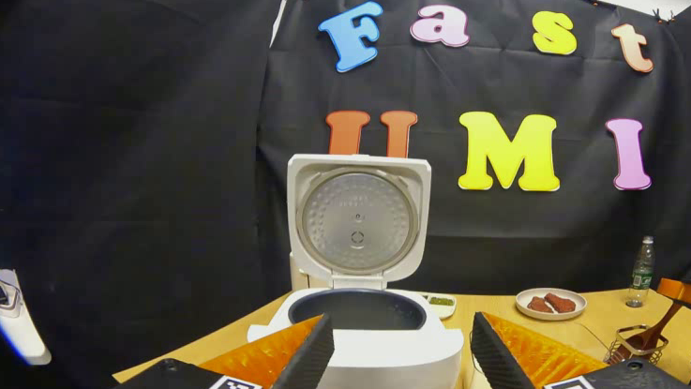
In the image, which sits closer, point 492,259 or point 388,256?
point 388,256

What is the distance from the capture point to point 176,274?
794mm

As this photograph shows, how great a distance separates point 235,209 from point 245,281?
28.9 centimetres

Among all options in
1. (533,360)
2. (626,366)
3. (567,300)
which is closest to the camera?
(626,366)

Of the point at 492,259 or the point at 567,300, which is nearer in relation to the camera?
the point at 567,300

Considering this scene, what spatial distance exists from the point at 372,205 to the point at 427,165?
112mm

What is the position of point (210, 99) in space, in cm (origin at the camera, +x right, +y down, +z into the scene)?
(-45.7, -33.5, 86.5)

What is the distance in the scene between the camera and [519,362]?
0.08 meters

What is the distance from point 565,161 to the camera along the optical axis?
2.535 feet

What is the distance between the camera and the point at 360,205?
476mm

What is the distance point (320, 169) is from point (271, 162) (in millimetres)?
625

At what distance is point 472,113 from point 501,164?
0.21 metres

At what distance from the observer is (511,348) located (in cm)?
9.5

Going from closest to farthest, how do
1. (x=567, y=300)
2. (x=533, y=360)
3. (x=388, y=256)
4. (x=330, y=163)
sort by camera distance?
(x=533, y=360) → (x=330, y=163) → (x=388, y=256) → (x=567, y=300)

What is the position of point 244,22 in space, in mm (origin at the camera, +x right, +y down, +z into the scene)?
(-418, -698, 891)

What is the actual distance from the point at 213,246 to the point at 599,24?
5.595 ft

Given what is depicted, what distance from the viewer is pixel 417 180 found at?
1.488 ft

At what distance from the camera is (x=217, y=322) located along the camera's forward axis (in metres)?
0.88

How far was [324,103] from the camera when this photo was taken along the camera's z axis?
102.0 cm

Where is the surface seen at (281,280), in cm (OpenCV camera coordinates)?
(-24.5, 35.2, 104.3)

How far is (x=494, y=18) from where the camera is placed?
817mm

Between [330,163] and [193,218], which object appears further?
[193,218]

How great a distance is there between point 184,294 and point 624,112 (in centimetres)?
164.0
